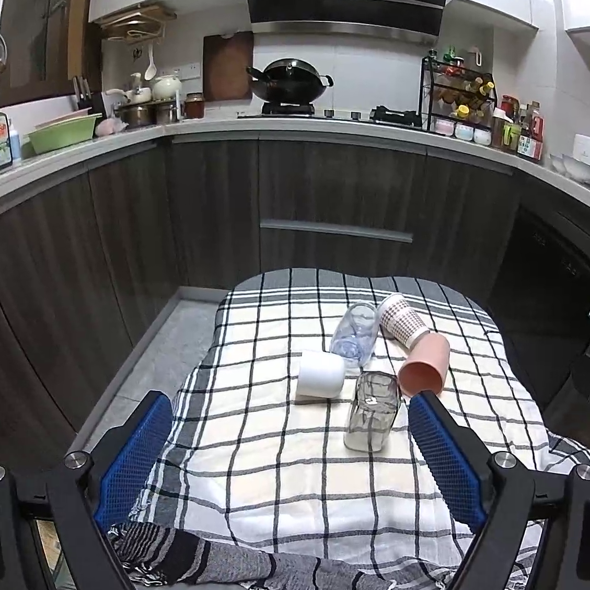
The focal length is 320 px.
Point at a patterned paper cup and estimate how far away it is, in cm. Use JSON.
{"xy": [401, 319], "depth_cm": 54.5}
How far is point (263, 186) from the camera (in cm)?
112.9
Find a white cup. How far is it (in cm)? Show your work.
Position in the image: (320, 374)
Endpoints: (318, 400), (324, 352)
Apparent size = √((324 − 318)² + (400 − 352)²) = 48 px
Physical size ≈ 6.9 cm
Distance = focal length × physical size ÷ apparent size = 320 × 6.9 ÷ 48 = 46.0 cm
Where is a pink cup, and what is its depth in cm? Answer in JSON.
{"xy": [425, 370], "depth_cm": 45.6}
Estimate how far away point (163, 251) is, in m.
1.244
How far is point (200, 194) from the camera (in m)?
1.176
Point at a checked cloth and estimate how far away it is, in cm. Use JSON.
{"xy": [272, 453], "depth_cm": 38.2}
